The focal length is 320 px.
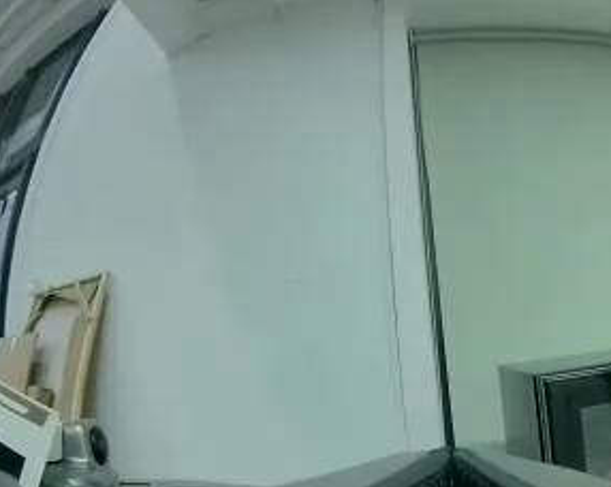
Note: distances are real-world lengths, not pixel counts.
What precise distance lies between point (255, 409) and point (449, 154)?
1.183 meters

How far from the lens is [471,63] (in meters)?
1.354

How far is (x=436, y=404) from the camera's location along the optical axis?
2.634ft

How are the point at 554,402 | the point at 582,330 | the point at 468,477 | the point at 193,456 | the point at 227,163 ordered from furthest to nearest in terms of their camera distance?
the point at 227,163 → the point at 193,456 → the point at 582,330 → the point at 554,402 → the point at 468,477

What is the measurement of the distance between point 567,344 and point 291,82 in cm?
154.0

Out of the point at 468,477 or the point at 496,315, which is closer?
the point at 468,477

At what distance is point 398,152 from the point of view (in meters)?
1.129

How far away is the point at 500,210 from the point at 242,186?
0.985 metres

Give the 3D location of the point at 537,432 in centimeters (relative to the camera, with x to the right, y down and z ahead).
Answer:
(28.1, 24.9, 29.5)

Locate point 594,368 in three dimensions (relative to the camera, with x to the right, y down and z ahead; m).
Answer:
(0.336, 0.148, 0.258)

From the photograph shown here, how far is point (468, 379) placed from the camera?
0.910m

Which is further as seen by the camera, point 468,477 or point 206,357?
point 206,357

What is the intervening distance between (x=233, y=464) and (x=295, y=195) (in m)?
0.941

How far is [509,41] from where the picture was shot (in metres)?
1.331

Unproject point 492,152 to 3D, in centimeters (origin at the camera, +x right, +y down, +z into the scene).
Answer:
(71.6, -40.2, 115.5)

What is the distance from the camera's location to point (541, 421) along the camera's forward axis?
285 mm

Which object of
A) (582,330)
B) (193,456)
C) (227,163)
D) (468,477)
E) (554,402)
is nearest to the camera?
(468,477)

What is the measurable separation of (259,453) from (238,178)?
38.59 inches

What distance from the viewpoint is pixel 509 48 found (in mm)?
1316

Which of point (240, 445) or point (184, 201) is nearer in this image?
point (240, 445)

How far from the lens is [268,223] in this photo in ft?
4.015

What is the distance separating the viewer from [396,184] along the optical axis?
1088mm

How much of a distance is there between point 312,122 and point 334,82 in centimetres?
21.7
